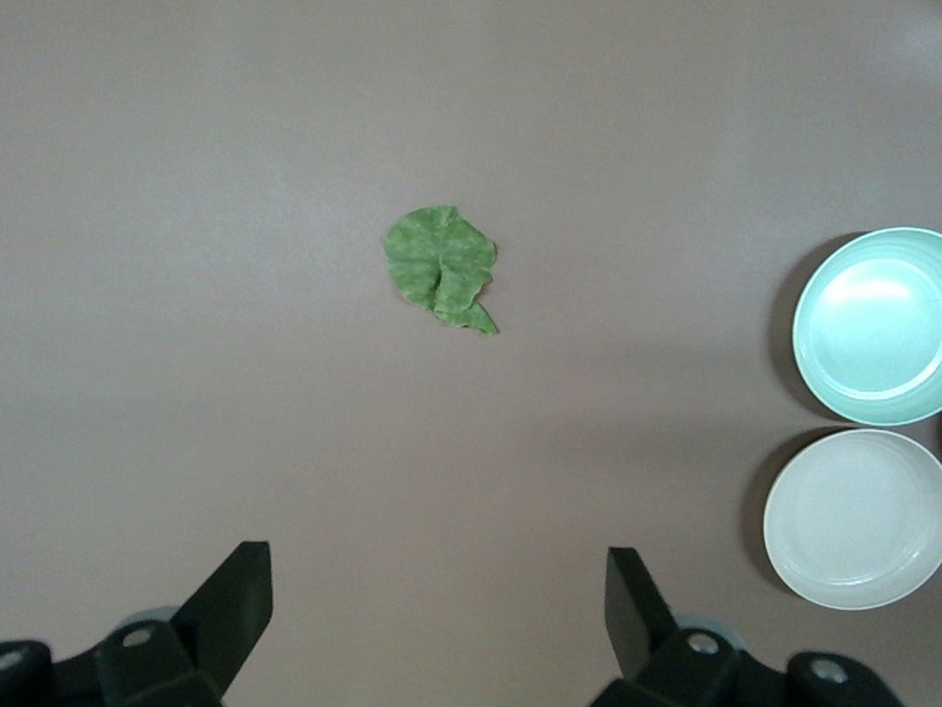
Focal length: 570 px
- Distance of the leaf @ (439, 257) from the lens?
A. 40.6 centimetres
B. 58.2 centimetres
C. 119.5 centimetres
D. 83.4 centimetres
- B. 58.2 centimetres
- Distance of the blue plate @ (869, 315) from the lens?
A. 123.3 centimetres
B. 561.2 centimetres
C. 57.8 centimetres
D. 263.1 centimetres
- C. 57.8 centimetres
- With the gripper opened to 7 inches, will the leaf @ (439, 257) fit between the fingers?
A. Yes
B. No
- A. Yes
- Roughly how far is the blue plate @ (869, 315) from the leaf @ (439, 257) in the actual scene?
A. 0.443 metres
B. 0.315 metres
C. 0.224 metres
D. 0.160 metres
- A. 0.443 metres
